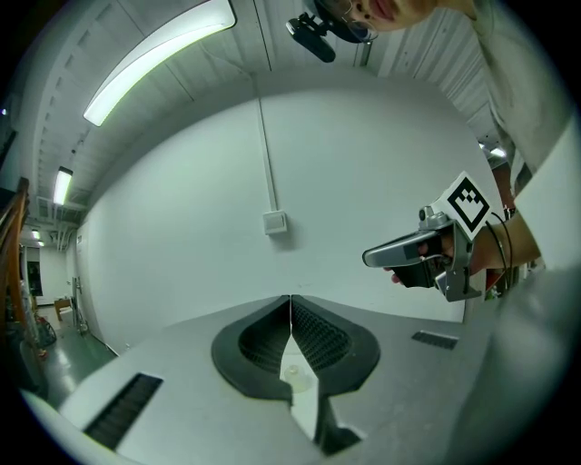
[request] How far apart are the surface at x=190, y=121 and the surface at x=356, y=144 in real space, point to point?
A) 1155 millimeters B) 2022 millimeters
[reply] A
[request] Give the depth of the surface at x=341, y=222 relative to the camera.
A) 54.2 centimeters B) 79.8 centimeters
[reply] A
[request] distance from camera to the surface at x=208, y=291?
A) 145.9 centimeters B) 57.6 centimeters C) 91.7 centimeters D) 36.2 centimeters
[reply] B
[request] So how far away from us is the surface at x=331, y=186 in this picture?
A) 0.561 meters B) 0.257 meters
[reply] A
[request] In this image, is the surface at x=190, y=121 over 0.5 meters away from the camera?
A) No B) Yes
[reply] B
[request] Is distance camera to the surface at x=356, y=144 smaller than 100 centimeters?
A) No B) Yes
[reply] B
